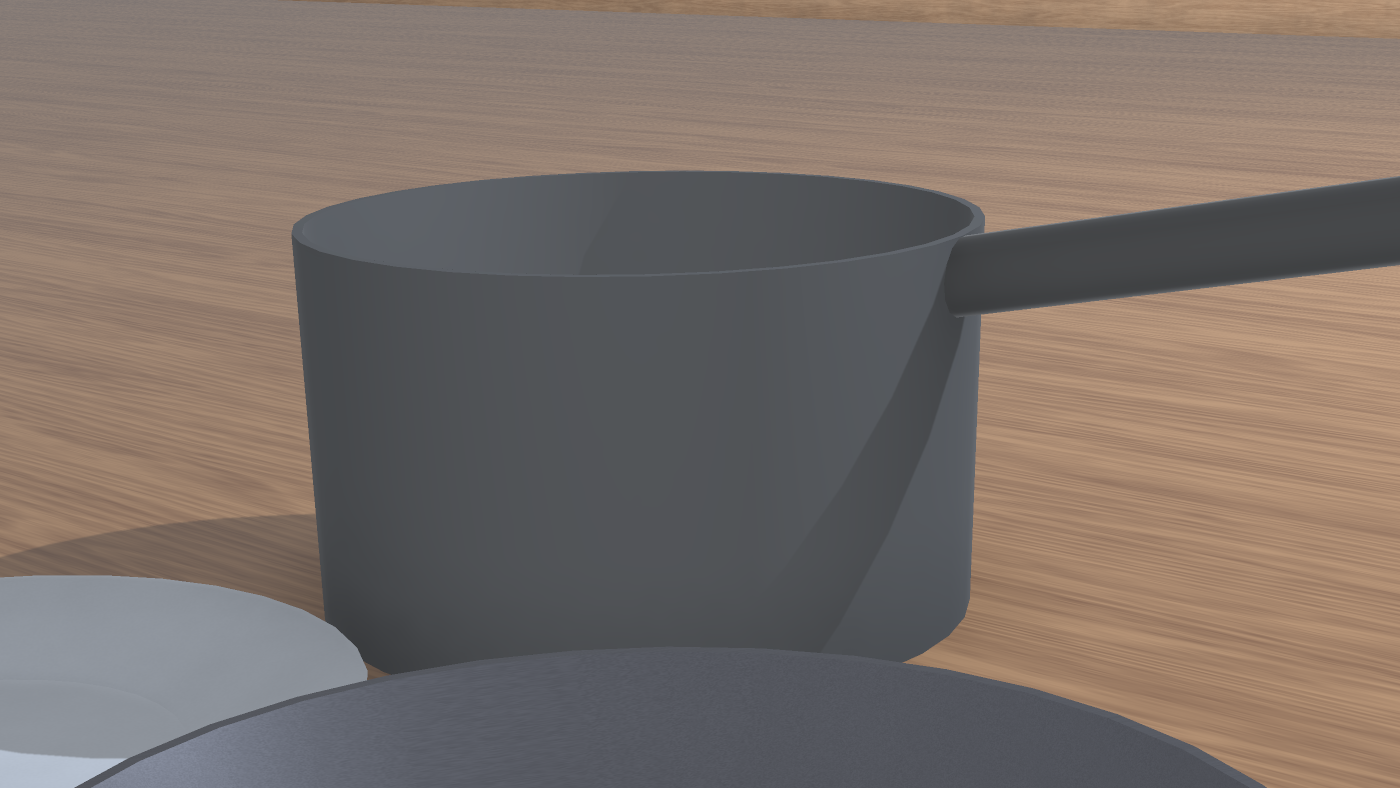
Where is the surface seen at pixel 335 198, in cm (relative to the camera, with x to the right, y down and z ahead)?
(-25.1, -13.4, 150.2)

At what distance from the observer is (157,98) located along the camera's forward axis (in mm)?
2233

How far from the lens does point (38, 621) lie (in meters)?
0.607

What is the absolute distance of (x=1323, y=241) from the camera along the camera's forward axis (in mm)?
538

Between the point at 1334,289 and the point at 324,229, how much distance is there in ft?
2.089

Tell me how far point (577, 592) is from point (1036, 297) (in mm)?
144

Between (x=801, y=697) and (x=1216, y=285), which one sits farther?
(x=1216, y=285)

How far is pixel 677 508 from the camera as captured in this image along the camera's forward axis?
55.6 cm

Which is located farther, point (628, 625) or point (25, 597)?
point (25, 597)

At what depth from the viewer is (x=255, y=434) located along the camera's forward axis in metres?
0.861

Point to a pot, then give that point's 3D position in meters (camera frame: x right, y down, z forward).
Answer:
(698, 397), at (0.000, 0.001, 0.549)

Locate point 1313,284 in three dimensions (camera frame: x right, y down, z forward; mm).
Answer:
(318, -57, 1132)

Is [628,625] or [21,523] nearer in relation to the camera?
[628,625]

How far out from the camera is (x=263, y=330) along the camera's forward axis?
3.484 feet

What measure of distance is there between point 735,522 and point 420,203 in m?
0.196

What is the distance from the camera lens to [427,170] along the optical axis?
1640 millimetres

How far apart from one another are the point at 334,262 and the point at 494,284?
0.185 ft

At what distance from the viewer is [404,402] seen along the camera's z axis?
569 mm
